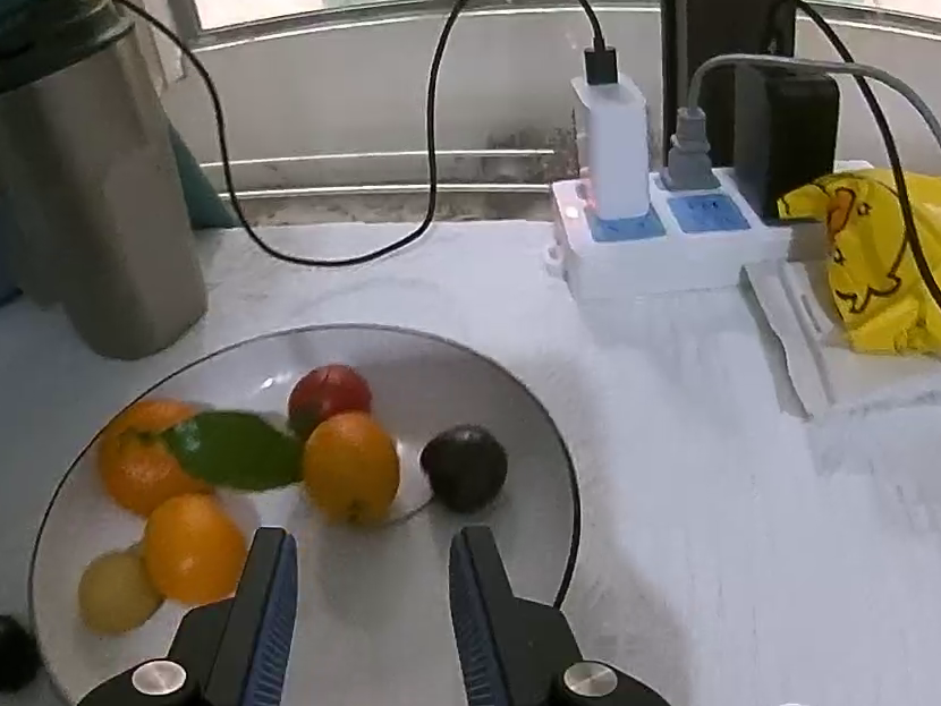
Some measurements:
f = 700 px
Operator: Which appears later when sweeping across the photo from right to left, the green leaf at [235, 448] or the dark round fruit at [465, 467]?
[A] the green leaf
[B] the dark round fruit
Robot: A
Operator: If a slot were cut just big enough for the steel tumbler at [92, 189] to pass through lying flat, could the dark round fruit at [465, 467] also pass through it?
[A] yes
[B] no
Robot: A
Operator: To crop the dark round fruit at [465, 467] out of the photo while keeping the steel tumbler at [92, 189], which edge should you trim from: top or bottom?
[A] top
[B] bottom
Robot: B
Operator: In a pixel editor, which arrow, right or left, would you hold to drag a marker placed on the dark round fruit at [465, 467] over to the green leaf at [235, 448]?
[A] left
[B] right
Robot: A
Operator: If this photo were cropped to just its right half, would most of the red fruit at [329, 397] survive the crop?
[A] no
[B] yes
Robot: A
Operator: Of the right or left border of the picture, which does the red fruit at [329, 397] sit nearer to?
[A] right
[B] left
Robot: B
